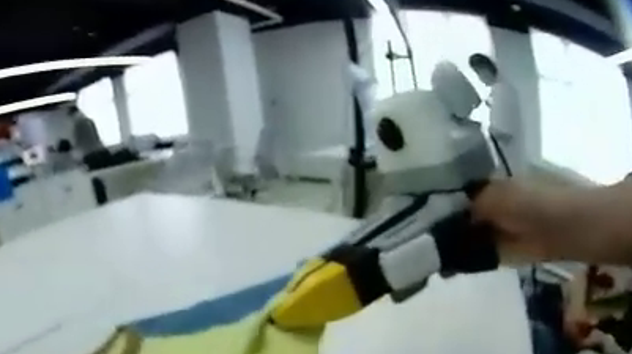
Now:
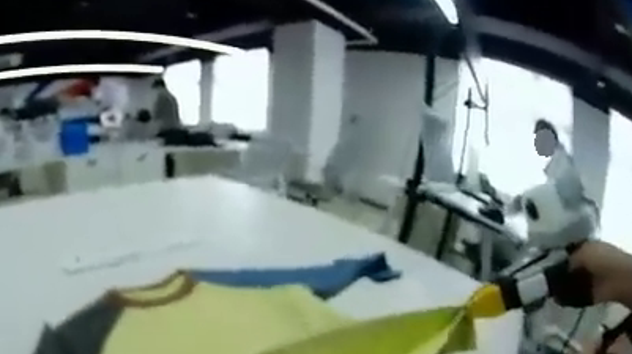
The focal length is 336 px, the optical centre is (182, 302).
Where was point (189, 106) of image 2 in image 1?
[108, 125]
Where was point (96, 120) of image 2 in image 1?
[19, 161]
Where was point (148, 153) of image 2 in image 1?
[74, 183]
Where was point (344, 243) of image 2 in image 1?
[300, 240]
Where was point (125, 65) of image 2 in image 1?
[37, 98]
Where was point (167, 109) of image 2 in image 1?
[87, 133]
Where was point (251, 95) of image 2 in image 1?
[166, 100]
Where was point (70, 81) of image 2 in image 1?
out of view
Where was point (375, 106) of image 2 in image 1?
[293, 82]
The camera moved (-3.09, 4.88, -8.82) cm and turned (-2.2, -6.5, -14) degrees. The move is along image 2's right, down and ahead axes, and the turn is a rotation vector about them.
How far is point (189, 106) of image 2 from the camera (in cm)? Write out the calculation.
In image 1: (108, 125)
Lens distortion: too large to triangulate
Depth ≈ 552.0 cm
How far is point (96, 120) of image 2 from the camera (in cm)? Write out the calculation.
In image 1: (19, 161)
Lens distortion: too large to triangulate
Depth ≈ 499.5 cm
